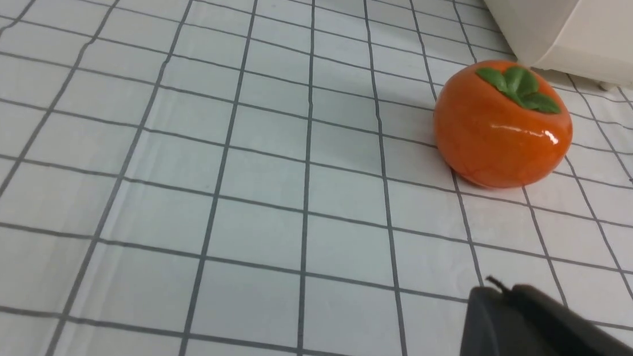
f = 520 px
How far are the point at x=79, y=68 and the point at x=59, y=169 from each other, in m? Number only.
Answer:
0.080
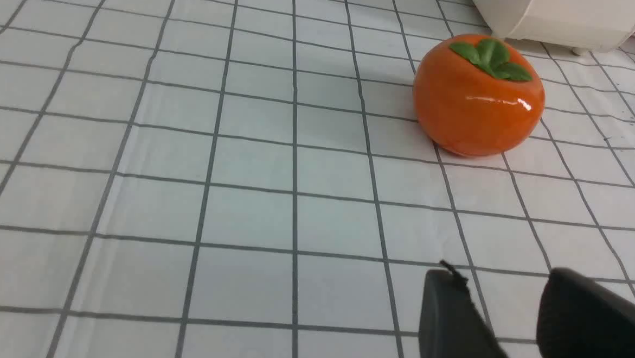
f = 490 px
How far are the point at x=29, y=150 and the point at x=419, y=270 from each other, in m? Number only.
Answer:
0.199
